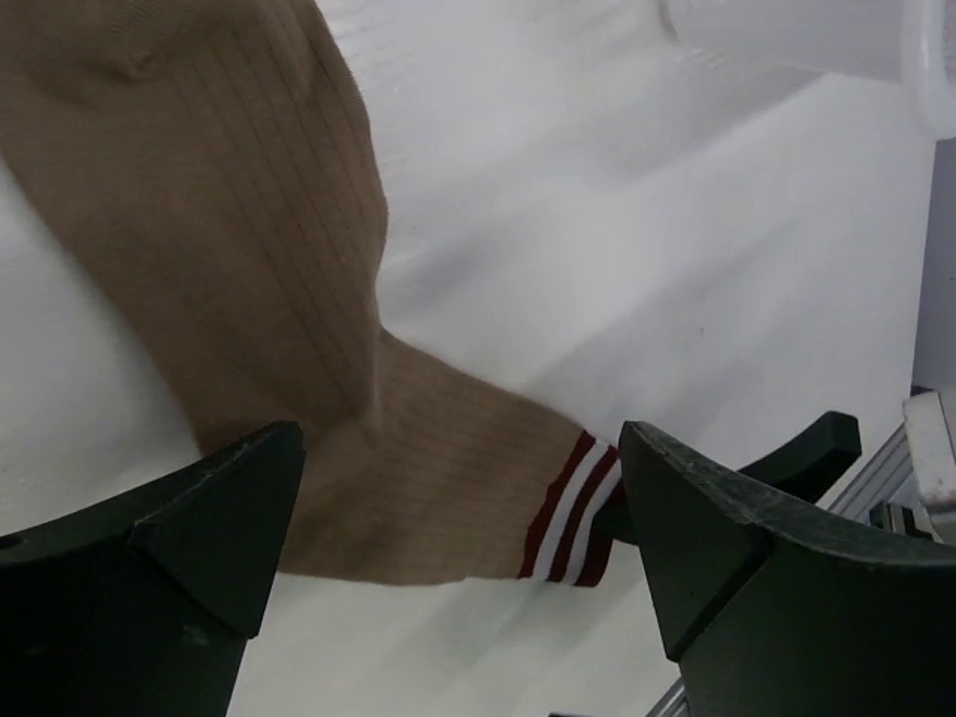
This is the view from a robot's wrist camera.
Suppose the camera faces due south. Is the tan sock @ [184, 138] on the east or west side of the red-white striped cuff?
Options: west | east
east
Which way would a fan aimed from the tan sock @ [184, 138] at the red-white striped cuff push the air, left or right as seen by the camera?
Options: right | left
right
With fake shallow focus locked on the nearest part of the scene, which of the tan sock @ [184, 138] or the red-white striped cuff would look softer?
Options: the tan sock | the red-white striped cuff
the red-white striped cuff
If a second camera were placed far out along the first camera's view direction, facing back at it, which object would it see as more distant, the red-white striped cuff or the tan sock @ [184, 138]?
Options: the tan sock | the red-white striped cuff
the tan sock
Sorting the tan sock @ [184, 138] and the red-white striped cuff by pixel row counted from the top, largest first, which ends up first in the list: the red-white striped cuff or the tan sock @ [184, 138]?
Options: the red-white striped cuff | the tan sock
the red-white striped cuff
